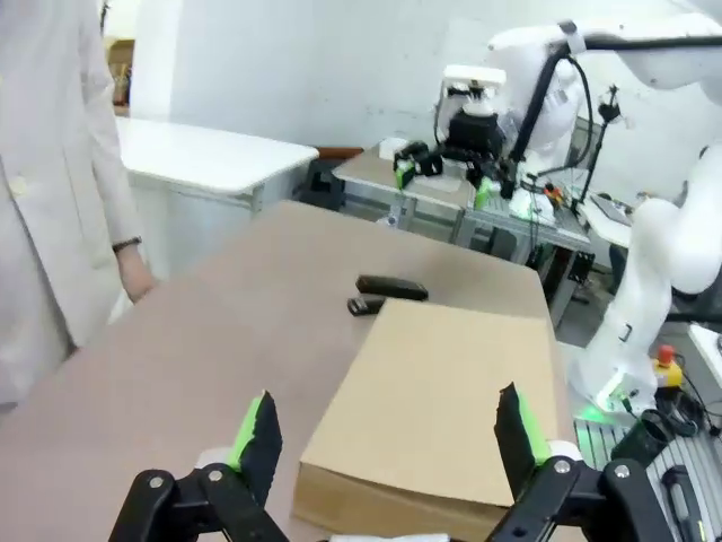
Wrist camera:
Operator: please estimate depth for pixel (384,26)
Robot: 2615 mm
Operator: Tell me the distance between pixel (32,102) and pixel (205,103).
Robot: 1729 mm
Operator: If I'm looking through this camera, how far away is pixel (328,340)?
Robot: 518 mm
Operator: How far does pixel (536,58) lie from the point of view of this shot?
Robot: 475 mm
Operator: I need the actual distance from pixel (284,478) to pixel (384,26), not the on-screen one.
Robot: 3056 mm
